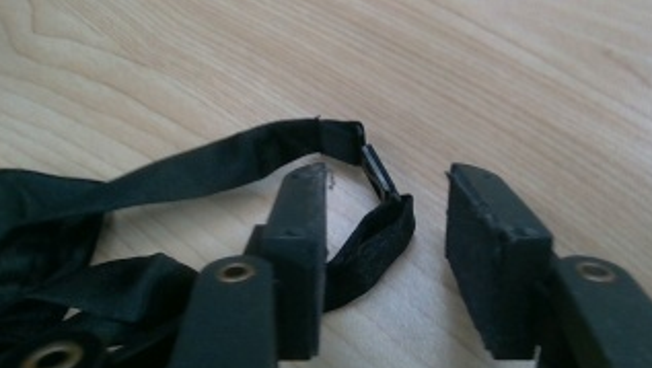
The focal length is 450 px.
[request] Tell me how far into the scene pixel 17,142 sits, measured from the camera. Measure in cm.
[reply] That's 16 cm.
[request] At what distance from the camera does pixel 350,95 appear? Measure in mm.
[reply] The depth is 146 mm.
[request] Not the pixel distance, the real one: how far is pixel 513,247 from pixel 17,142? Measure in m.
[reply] About 0.16 m apart.
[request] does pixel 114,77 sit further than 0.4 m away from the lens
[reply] nope
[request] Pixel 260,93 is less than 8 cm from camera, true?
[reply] nope
